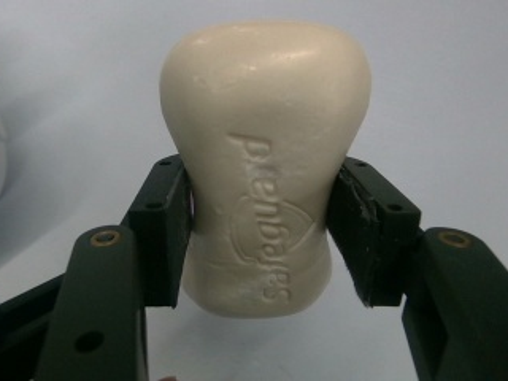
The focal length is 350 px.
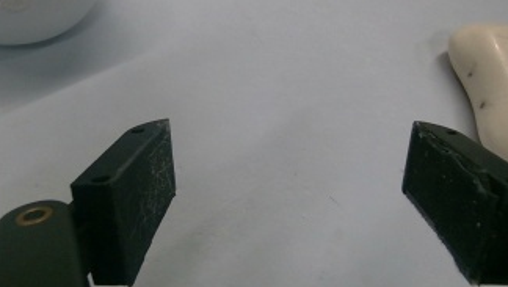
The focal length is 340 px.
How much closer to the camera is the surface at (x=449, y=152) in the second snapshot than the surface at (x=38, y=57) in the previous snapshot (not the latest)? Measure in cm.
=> 9.7 cm
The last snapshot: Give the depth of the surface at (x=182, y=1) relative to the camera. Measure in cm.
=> Approximately 20.9 cm
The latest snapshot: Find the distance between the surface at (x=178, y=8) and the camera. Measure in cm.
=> Approximately 20.5 cm
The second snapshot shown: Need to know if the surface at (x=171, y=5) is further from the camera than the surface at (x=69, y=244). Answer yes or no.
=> Yes
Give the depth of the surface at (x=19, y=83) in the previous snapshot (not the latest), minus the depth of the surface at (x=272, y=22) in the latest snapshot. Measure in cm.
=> -3.5 cm
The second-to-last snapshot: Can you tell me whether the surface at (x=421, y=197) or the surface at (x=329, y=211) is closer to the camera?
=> The surface at (x=329, y=211)
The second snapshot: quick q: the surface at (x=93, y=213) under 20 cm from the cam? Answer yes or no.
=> Yes
